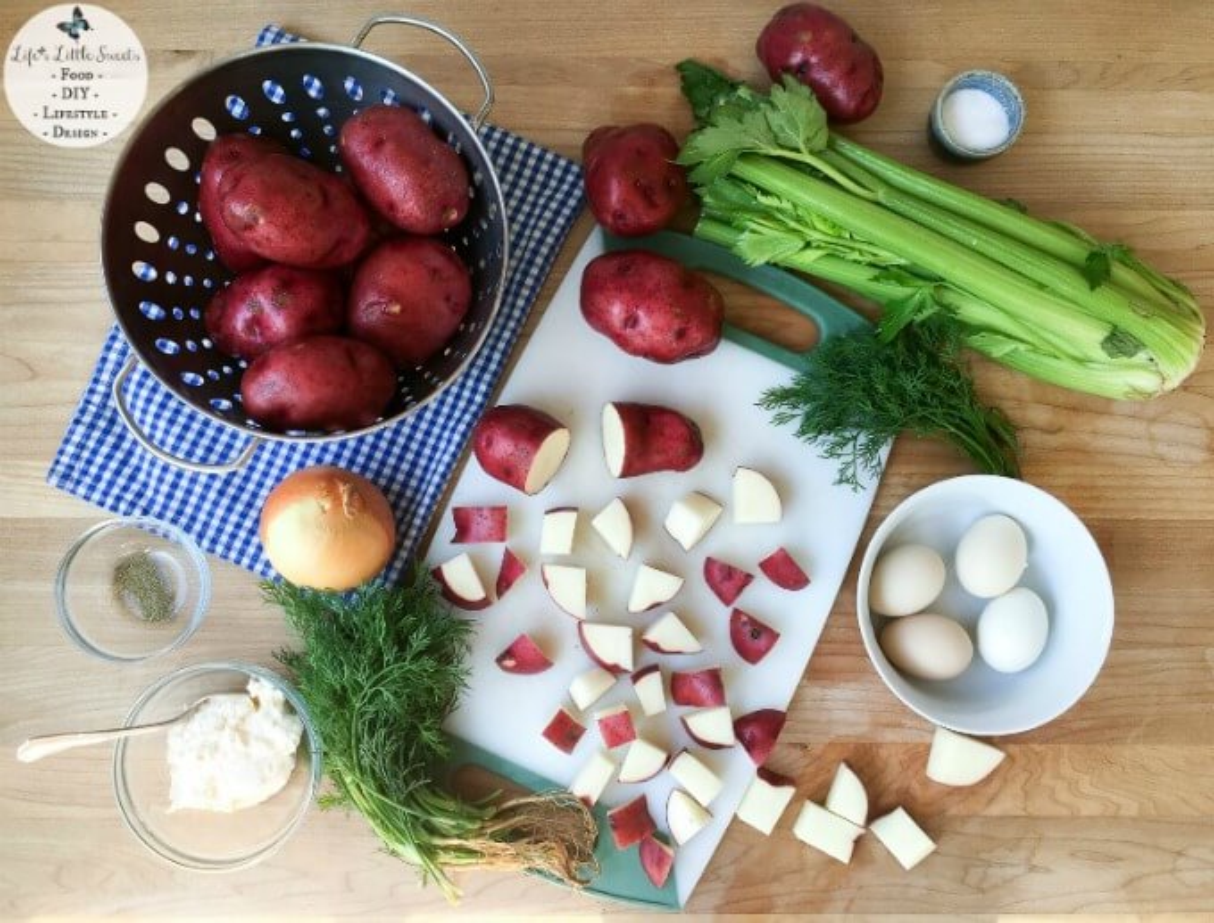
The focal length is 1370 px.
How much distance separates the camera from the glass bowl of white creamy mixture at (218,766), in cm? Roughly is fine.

91 centimeters

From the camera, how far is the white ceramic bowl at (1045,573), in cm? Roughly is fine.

94 centimeters

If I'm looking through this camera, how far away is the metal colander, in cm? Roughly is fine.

89 centimeters

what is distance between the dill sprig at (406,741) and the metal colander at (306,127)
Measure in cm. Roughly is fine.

41 centimeters

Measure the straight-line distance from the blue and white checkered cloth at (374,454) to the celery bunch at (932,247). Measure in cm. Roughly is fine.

40 centimeters

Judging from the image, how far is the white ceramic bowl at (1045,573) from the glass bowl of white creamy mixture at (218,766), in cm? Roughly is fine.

57 centimeters

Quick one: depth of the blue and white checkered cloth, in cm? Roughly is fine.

95 centimeters

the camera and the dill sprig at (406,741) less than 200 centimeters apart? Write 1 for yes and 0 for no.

1

